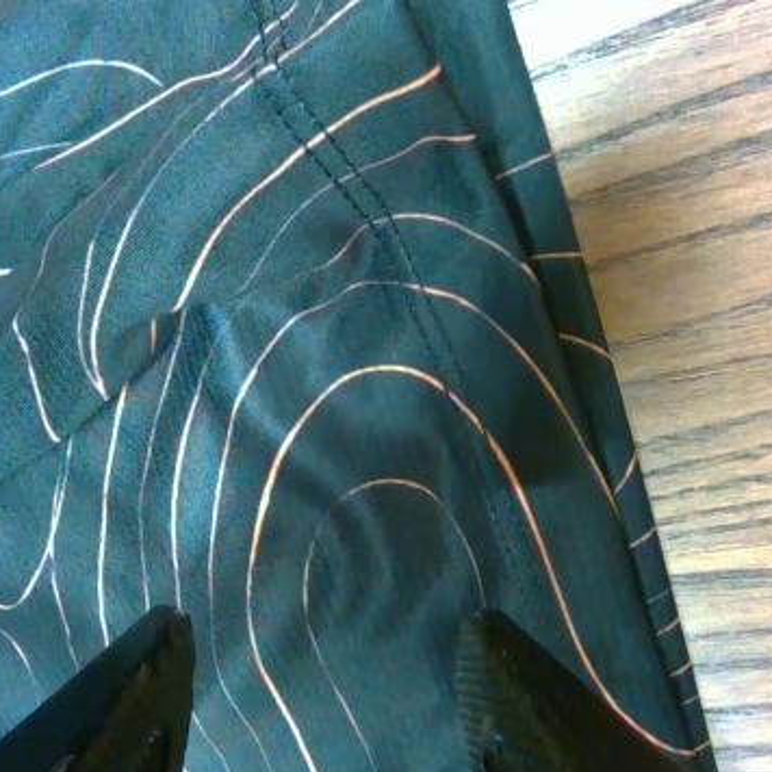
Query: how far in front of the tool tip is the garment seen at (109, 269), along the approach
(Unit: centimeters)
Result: 4.9
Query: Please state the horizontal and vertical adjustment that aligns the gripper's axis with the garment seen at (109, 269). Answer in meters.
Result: left: 0.038 / up: 0.038
